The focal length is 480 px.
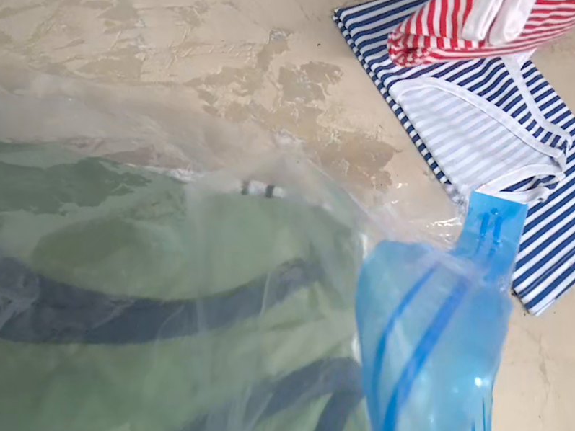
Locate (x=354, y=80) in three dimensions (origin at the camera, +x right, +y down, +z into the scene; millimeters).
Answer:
(61, -113, 422)

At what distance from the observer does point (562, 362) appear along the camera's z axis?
35.0 cm

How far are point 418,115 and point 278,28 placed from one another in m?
0.14

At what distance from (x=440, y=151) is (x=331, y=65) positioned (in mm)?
120

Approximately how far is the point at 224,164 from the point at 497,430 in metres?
0.26

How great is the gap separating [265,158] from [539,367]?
0.26m

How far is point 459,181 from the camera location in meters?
0.39

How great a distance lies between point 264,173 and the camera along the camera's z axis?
368mm

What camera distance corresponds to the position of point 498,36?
0.25 meters

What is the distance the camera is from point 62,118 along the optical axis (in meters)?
0.36

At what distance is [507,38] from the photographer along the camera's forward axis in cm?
25.2

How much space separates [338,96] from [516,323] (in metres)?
0.23

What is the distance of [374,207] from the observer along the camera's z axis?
374 millimetres

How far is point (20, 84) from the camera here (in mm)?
366

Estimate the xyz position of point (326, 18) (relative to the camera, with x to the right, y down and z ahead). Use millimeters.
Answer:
(38, -173, 447)

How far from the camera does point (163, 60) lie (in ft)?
1.30

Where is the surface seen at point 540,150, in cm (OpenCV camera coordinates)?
(23.7, -5.7, 41.6)

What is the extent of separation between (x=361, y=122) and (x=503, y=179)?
13.4 cm
